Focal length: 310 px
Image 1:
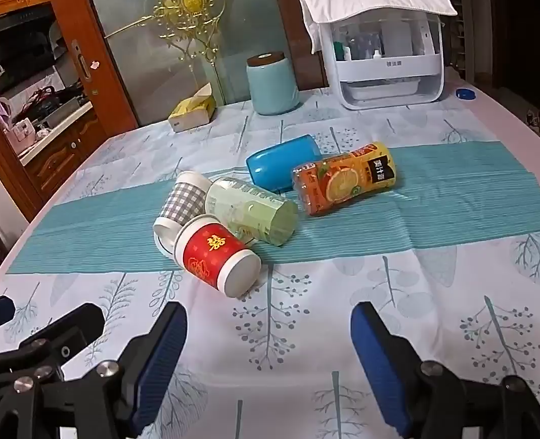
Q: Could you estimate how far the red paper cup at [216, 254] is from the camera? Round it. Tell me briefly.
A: Around 30 centimetres.
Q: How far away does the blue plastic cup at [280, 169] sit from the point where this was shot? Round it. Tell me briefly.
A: That's 42 centimetres.
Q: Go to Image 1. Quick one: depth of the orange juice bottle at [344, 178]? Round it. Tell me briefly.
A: That's 36 centimetres.
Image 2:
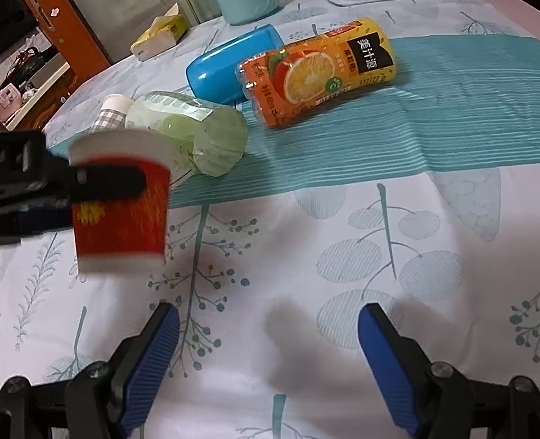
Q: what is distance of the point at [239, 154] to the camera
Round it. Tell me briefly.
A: I'd estimate 25 centimetres.
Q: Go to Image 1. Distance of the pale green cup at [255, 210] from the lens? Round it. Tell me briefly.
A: Depth: 35 centimetres.
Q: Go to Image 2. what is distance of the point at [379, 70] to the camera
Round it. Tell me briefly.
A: 22 centimetres.
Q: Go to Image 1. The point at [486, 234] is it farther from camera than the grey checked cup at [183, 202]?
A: No.
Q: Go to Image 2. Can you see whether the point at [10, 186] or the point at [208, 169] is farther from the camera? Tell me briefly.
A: The point at [208, 169].
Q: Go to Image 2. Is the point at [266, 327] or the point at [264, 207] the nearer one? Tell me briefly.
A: The point at [266, 327] is the nearer one.
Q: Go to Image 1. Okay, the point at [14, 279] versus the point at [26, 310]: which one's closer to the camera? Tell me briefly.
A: Closer: the point at [26, 310]
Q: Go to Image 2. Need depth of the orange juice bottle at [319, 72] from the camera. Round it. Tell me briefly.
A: 22 centimetres from the camera.
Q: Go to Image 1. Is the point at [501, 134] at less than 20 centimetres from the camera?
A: No.
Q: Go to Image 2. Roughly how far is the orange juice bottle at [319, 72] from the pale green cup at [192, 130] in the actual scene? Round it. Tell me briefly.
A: Roughly 11 centimetres in a straight line.
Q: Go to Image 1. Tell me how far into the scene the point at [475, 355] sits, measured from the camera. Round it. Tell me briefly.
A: The depth is 21 centimetres.
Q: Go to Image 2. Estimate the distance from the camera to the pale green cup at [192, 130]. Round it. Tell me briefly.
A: Maybe 21 centimetres.
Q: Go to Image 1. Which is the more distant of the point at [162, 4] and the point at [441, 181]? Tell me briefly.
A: I think the point at [162, 4].
